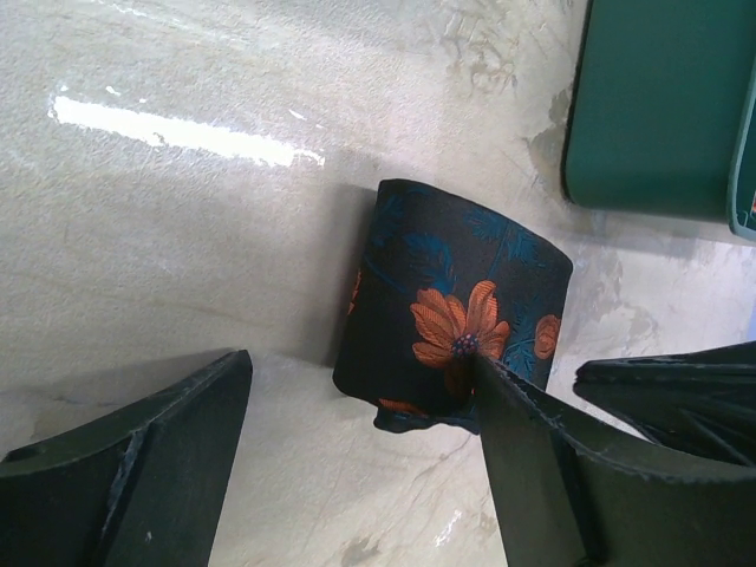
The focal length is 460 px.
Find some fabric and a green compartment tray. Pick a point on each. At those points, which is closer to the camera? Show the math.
Fabric: pixel (455, 282), depth ≈ 14.7 cm
Green compartment tray: pixel (659, 144), depth ≈ 21.0 cm
Comparison: 14.7 < 21.0
Closer: fabric
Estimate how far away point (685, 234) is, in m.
0.409
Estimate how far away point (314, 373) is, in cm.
17.3
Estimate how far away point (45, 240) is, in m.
0.112
